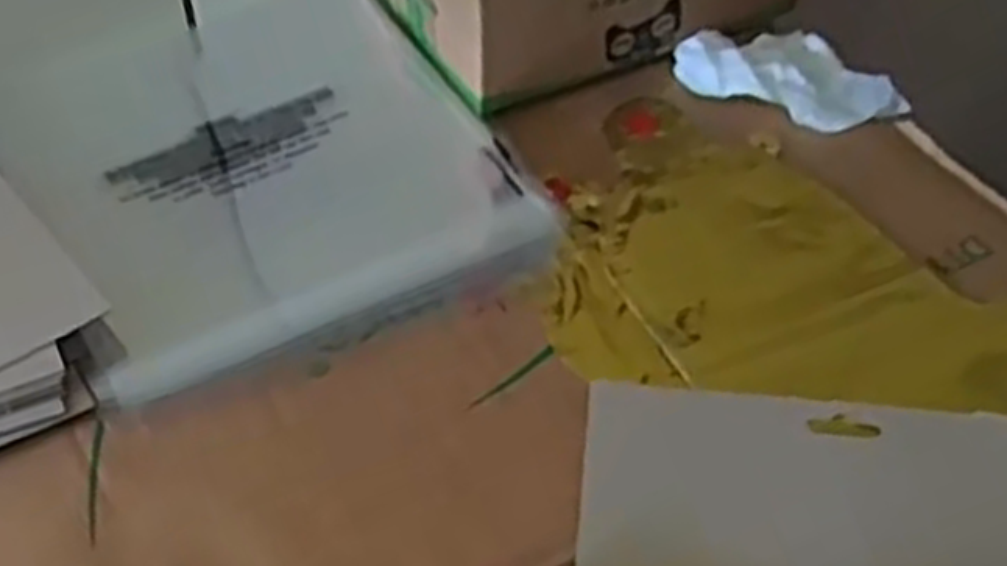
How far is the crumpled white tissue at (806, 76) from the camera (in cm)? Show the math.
Opposite edges: (676, 45), (909, 116)
True span ≈ 11.3 cm
Span in pixels = √((909 - 676)² + (116 - 45)²) = 244 px
Focal length ≈ 1240 px
Distance from the camera = focal length × true span / span in pixels = 1240 × 11.3 / 244 = 57.4 cm
